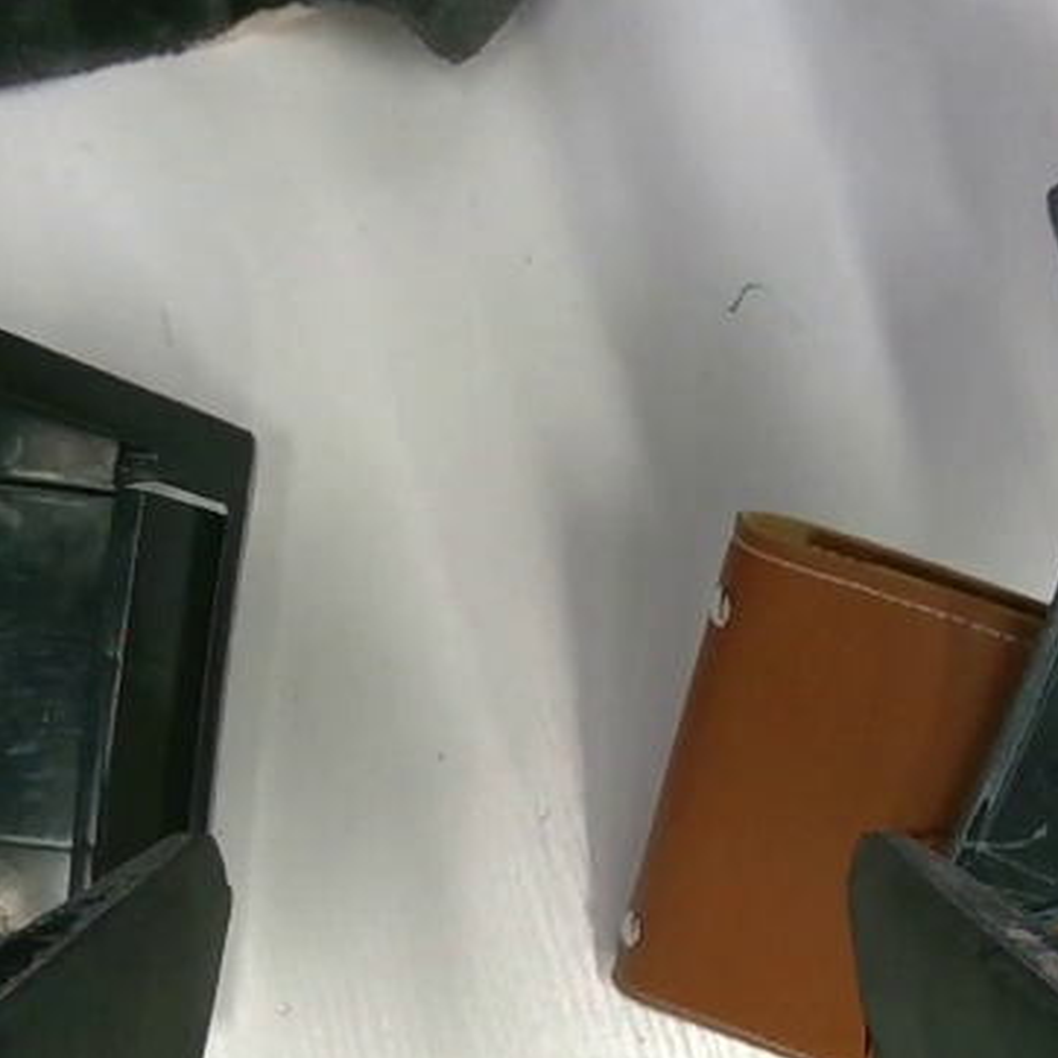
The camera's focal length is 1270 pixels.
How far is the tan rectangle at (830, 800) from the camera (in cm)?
21.9
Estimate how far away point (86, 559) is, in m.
0.250
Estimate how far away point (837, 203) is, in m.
0.280
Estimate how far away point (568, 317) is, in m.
0.269
